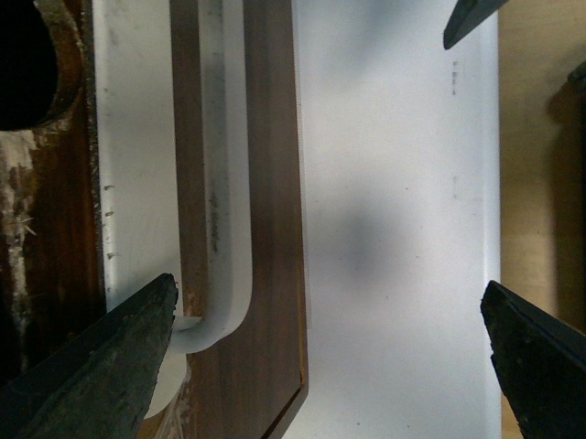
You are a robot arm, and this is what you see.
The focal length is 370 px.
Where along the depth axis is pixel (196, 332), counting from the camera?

10.0 centimeters

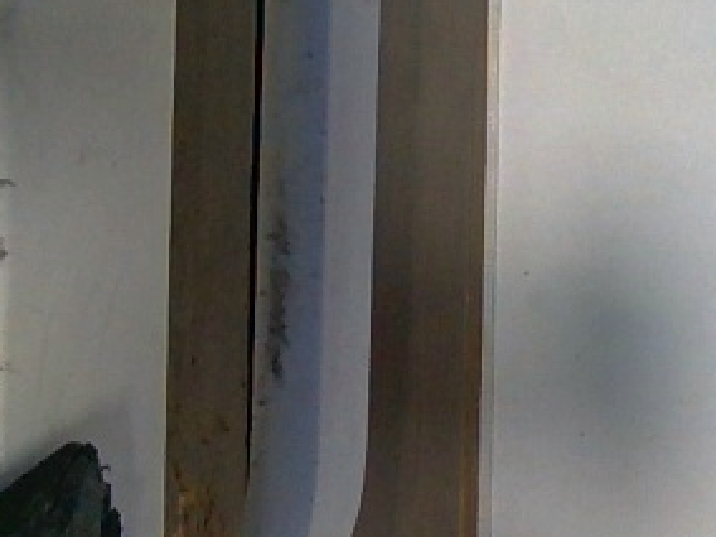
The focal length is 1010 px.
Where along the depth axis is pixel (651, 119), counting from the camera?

25.5 centimeters

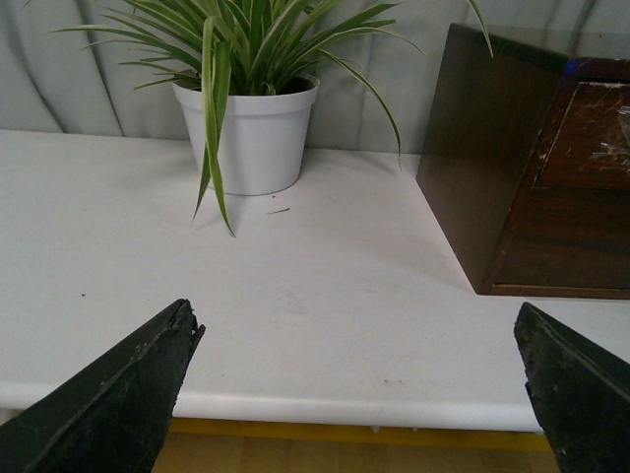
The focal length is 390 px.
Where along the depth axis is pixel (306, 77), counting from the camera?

51.7 centimeters

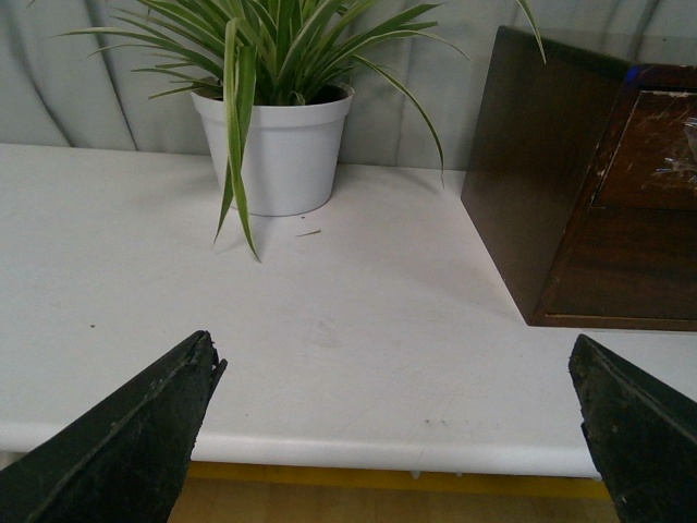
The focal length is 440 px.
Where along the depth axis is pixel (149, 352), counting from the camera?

32.9 centimeters

